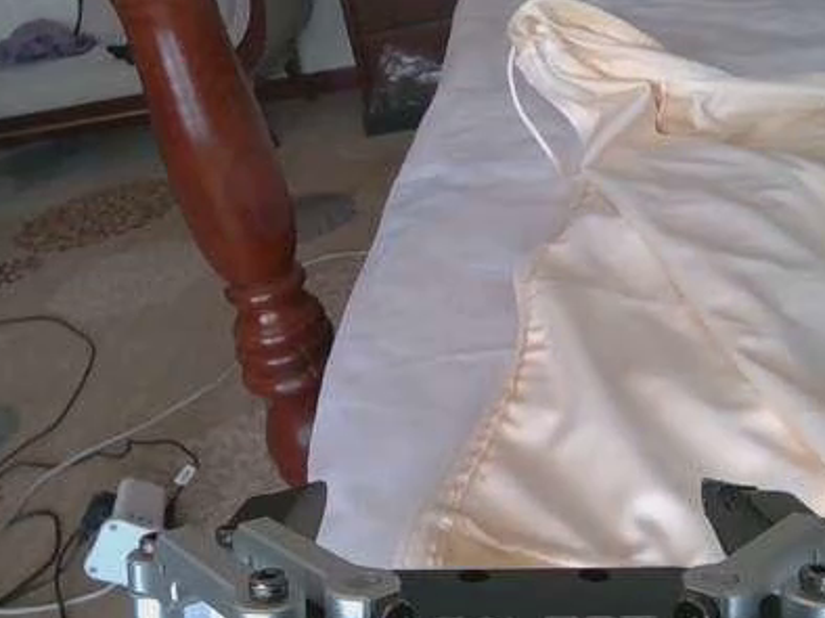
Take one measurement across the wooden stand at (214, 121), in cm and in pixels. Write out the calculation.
Physical size ~ 8.8 cm
Edge pixels: (160, 141), (258, 106)
Apparent size = sqrt((258 - 160)**2 + (141 - 106)**2) = 104 px
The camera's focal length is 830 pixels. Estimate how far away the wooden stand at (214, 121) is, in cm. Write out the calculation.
Distance = focal length * physical size / apparent size = 830 * 8.8 / 104 = 70.2 cm
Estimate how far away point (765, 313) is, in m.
0.422
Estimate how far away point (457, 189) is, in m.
0.657
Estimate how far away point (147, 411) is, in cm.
164.6
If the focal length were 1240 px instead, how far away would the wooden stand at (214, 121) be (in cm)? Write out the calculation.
Distance = focal length * physical size / apparent size = 1240 * 8.8 / 104 = 104.9 cm
